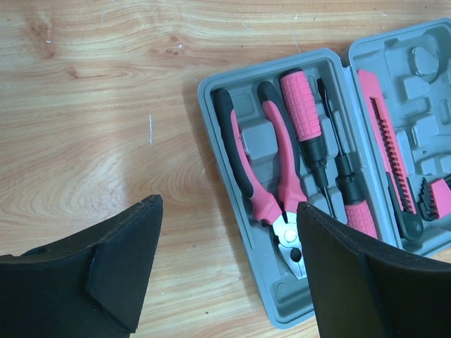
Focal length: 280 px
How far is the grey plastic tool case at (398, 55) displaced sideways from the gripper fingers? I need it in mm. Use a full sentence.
The sideways correction needed to align the end effector with the grey plastic tool case at (398, 55) is 155 millimeters right.
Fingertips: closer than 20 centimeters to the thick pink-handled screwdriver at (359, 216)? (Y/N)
Y
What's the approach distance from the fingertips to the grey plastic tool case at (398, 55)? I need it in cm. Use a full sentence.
In the pointing direction, the distance still to close between the jaws and the grey plastic tool case at (398, 55) is 16.9 centimeters.
